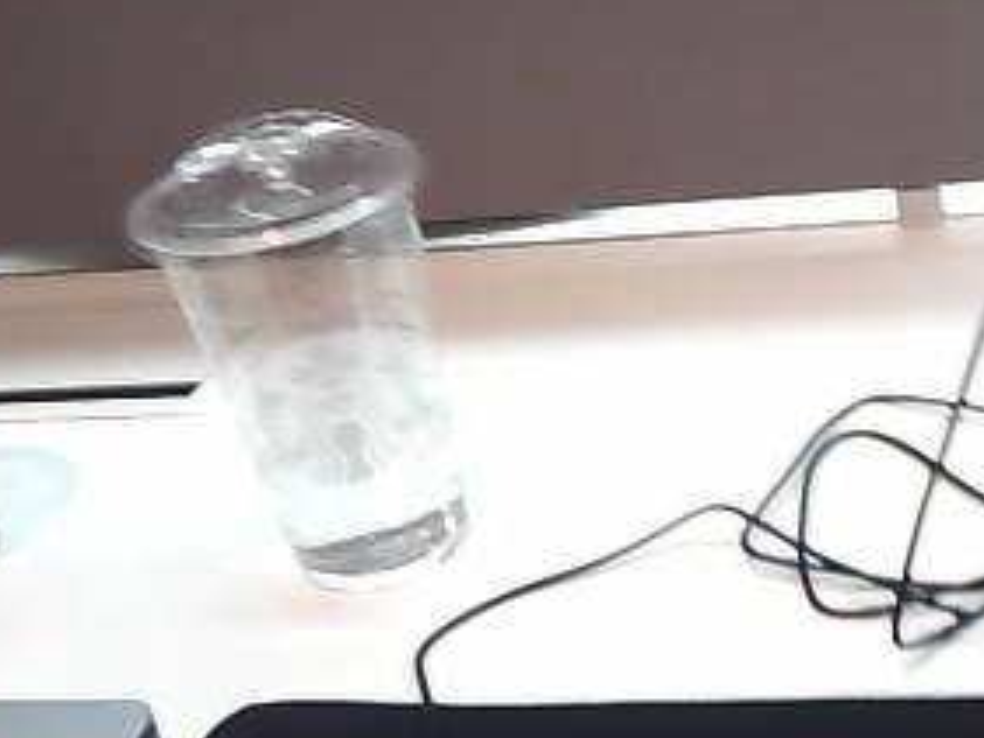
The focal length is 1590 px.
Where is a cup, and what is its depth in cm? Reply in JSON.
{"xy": [281, 229], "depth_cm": 48.8}
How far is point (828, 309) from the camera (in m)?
0.696
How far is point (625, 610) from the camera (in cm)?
53.2
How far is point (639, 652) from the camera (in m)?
0.510
